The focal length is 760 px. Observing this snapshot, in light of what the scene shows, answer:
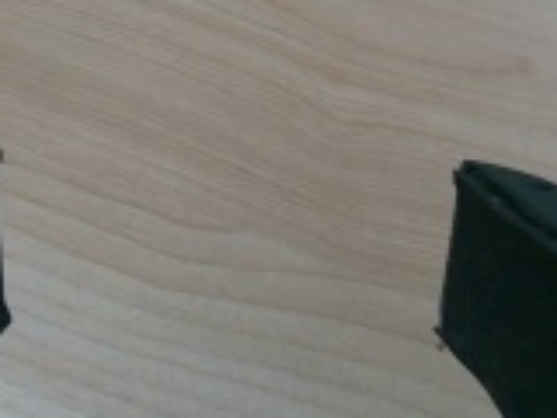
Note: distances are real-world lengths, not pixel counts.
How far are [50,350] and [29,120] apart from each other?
0.07 m

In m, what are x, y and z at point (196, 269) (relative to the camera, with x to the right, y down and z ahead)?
(-0.020, 0.015, 0.186)

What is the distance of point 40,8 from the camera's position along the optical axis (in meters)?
0.23

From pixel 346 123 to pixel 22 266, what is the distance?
3.92 inches

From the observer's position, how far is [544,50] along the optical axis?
0.25m

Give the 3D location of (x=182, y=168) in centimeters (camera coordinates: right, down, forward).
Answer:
(-2.6, -1.1, 20.3)

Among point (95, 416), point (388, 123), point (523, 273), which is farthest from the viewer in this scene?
point (388, 123)

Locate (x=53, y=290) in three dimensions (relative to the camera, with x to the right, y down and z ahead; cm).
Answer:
(-5.4, 2.0, 17.6)

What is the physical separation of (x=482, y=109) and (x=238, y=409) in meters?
0.12

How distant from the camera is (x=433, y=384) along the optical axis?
179 millimetres

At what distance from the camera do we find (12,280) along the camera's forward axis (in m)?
0.17

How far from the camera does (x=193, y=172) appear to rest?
203 millimetres

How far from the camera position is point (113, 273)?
0.594 feet

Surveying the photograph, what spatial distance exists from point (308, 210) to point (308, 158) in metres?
0.02

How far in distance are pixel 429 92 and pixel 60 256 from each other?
12.0 cm

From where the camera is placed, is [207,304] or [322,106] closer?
[207,304]

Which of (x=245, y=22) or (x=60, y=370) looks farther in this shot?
(x=245, y=22)

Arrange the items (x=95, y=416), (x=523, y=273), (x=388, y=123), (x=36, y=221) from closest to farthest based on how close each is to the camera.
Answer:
1. (x=523, y=273)
2. (x=95, y=416)
3. (x=36, y=221)
4. (x=388, y=123)

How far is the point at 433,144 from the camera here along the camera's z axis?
222 mm

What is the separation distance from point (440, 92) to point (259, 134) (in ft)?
0.19

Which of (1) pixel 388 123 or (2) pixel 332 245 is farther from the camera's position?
(1) pixel 388 123

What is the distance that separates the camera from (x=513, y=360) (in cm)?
9.3

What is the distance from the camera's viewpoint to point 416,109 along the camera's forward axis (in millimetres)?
229
